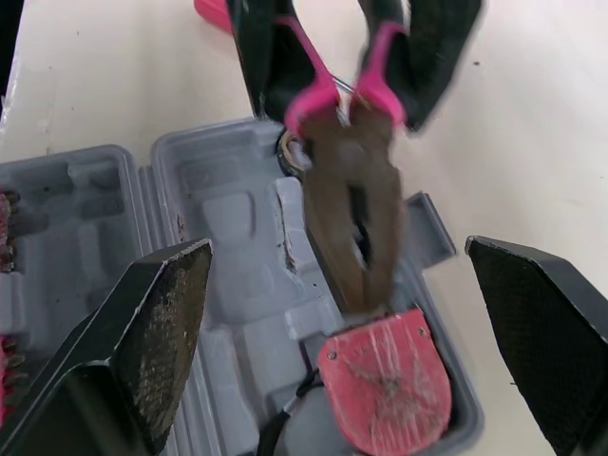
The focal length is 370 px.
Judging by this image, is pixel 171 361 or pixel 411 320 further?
pixel 411 320

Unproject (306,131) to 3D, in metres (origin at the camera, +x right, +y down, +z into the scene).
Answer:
(0.001, -0.027, 0.106)

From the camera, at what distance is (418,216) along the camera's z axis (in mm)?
208

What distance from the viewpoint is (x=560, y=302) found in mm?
65

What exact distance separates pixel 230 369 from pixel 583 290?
14.9 centimetres

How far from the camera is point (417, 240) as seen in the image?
20.7 cm

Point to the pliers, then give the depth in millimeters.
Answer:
[356, 204], 99 millimeters

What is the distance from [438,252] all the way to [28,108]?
0.877 feet

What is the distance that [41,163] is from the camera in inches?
7.55

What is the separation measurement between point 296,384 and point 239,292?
55mm

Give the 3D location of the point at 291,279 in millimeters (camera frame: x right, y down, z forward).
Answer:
(-7, 29, 209)

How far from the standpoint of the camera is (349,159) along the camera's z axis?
0.341 feet

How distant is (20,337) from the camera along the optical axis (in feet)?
0.549

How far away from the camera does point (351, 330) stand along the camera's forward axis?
183mm

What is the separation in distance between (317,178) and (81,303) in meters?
0.155

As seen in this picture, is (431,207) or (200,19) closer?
(431,207)

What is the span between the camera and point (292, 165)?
0.221m

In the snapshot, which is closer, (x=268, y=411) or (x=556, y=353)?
(x=556, y=353)
